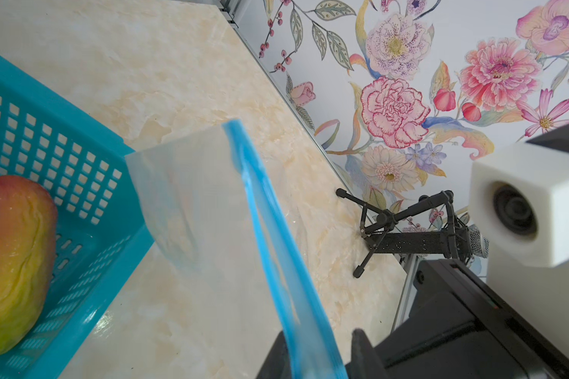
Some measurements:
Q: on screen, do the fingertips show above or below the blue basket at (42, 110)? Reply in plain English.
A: The fingertips appear below the blue basket at (42, 110) in the image.
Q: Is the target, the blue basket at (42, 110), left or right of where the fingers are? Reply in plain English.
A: In this image, the blue basket at (42, 110) sits on the gripper's left.
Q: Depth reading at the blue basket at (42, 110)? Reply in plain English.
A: From the viewpoint of this photo, the blue basket at (42, 110) is 18.5 cm away.
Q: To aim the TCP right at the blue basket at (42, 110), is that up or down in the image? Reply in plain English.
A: For the fingers to point right at the blue basket at (42, 110), the wrist-cam view says move up.
